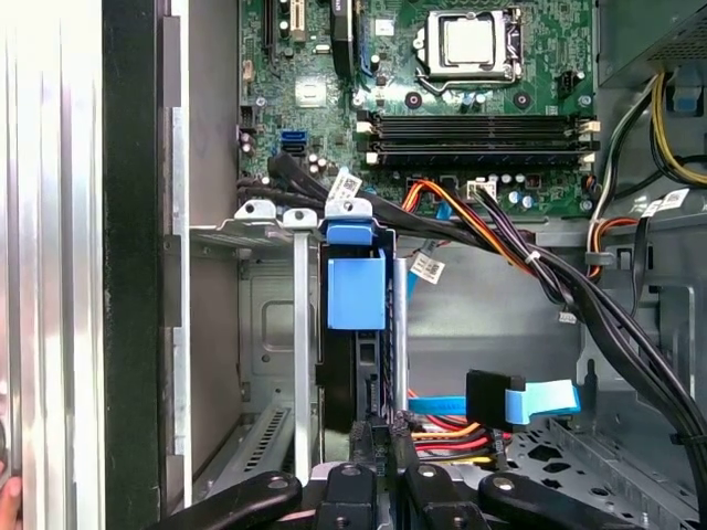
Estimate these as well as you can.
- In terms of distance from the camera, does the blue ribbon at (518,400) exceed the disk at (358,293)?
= no
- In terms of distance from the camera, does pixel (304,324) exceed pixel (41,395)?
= no
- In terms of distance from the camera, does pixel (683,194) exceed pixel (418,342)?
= no
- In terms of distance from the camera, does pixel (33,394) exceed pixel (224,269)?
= yes
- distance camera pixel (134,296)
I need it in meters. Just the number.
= 0.144
